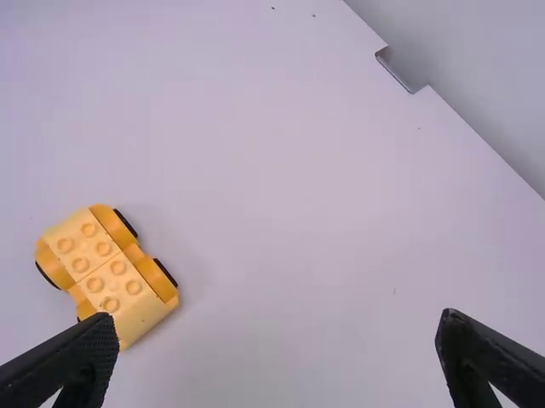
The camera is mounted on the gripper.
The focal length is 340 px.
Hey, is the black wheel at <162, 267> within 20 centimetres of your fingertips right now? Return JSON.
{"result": true}
